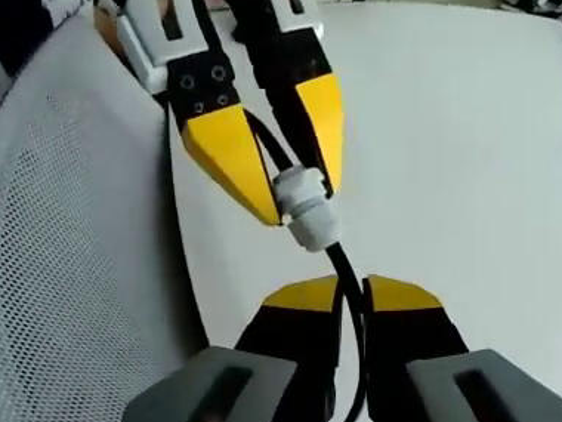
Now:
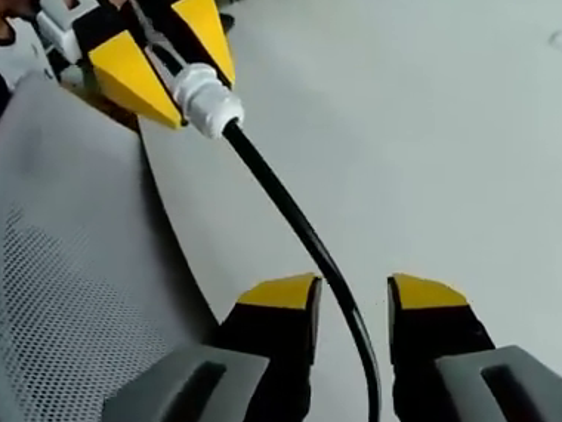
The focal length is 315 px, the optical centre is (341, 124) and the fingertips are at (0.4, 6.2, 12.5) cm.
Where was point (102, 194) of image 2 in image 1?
[116, 175]
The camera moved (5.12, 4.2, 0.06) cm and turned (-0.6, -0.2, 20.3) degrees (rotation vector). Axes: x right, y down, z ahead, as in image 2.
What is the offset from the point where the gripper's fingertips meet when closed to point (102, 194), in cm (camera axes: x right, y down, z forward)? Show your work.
In image 1: (116, 175)
Lens distortion: too large to triangulate
Estimated depth ≈ 22.6 cm
Right of the camera ≈ -22.3 cm
Down from the camera ≈ 6.5 cm
From the fingertips = (right, down, depth) − fingertips = (-22.3, 6.5, 22.6) − (0.4, 6.2, 12.5) = (-22.7, 0.3, 10.1) cm
Between the fingers? no
